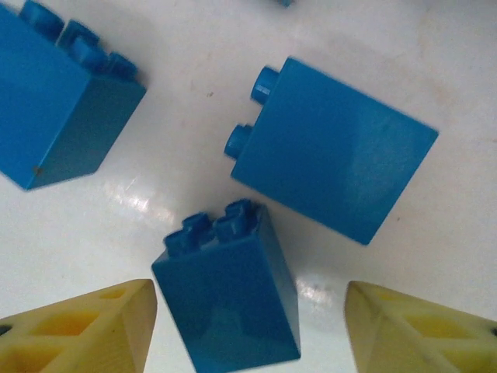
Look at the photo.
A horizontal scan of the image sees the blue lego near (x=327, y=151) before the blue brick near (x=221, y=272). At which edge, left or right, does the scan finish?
left
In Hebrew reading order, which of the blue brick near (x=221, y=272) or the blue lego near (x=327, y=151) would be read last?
the blue brick
